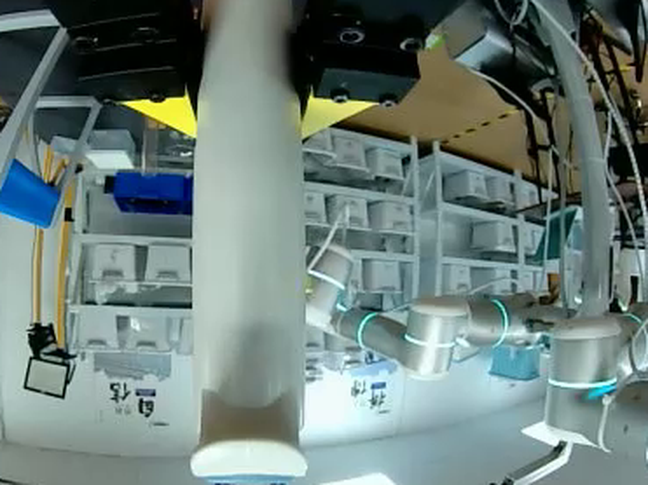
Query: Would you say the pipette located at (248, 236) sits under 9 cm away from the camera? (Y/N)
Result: Y.
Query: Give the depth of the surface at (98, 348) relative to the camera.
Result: 179 cm.
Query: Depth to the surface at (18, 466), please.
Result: 159 cm.
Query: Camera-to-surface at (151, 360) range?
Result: 238 cm.
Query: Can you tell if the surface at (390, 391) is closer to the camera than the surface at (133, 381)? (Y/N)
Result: N.
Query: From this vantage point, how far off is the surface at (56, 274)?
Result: 210 cm.
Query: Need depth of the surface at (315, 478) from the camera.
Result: 240 cm.
